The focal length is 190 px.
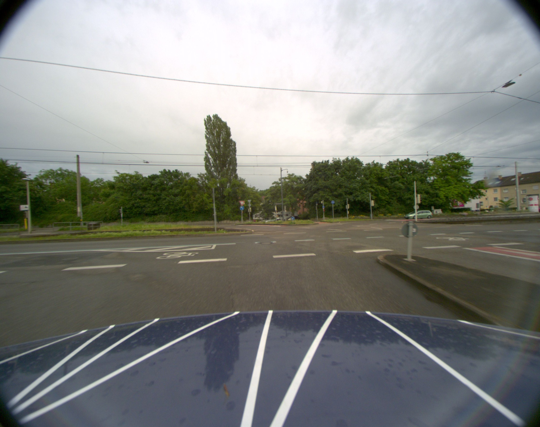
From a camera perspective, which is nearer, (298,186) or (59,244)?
(59,244)

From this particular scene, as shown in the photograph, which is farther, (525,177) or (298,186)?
(525,177)

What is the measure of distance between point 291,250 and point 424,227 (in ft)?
51.2

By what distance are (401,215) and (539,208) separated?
4289 cm

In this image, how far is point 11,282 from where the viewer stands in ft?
15.8

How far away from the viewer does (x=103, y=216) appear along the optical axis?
1300 inches

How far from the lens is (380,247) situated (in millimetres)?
8454

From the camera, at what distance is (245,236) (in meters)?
12.8

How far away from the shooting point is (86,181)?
1550 inches

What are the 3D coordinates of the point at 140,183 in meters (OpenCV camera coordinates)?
(-23.52, -5.76, 34.05)

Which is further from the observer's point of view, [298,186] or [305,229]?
[298,186]

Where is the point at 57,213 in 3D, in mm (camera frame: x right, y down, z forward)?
(-37487, -354, 33346)

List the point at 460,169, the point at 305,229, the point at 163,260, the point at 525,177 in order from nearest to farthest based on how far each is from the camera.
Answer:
the point at 163,260, the point at 305,229, the point at 460,169, the point at 525,177

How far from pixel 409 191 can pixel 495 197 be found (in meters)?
46.7

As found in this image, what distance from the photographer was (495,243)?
8.87 meters

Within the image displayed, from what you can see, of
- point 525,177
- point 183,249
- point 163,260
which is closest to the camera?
point 163,260

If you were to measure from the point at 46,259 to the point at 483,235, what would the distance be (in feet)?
70.3

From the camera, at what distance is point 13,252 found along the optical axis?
8728mm

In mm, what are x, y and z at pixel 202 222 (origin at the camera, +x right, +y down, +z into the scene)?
(-13118, 1396, 36209)

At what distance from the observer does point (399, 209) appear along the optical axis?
41837mm

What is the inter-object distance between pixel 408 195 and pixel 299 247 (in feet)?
143

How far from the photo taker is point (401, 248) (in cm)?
819

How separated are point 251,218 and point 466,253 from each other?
36.2 meters
